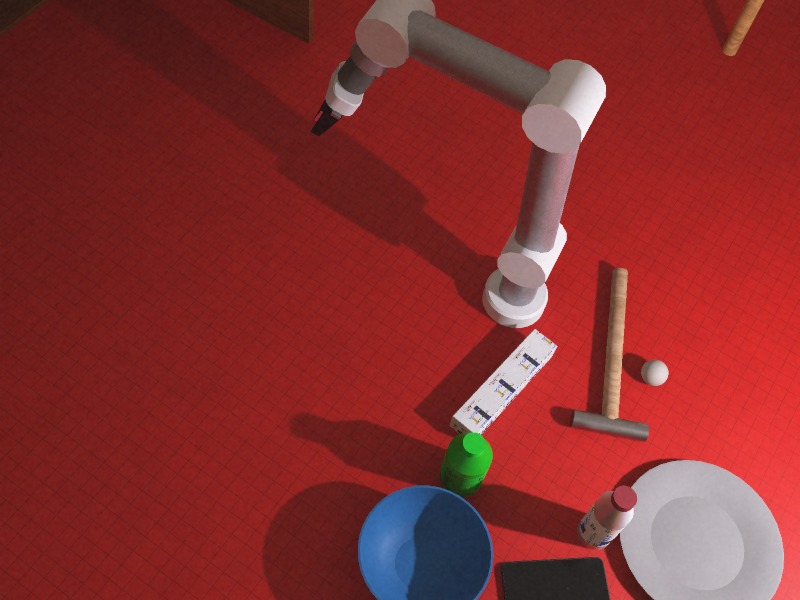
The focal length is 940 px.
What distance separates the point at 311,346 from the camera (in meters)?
1.42

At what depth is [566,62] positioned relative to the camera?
1109 mm

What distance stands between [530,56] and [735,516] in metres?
0.91

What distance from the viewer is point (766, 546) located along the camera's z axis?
1.30m

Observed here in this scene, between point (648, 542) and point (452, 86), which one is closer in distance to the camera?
point (648, 542)

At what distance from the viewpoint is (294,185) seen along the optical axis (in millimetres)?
1568

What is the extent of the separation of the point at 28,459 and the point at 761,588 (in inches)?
39.86

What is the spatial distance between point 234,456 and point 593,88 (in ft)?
2.26

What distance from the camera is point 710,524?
132.3cm

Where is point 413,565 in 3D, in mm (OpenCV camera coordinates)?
(18, 355, 1258)

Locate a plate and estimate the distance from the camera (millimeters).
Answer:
[701, 536], 1313 millimeters

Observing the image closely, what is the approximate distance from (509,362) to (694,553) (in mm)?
367

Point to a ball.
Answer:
[654,372]

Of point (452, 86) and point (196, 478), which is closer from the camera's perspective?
point (196, 478)

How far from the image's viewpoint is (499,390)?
1.37 m

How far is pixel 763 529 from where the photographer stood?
131.5 cm

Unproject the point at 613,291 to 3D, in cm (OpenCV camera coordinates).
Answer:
(33.8, -1.3, 148.9)

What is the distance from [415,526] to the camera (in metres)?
1.28

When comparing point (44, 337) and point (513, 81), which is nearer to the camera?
point (513, 81)
